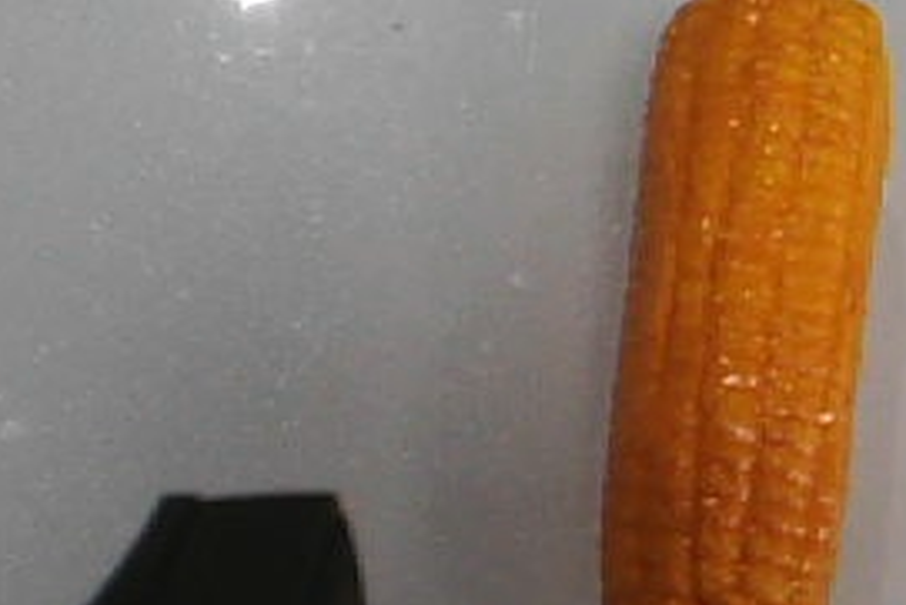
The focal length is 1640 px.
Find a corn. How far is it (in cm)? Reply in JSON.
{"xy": [767, 115], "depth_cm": 27.6}
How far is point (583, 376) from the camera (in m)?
0.30
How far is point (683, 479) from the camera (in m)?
0.25
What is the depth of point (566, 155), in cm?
31.6
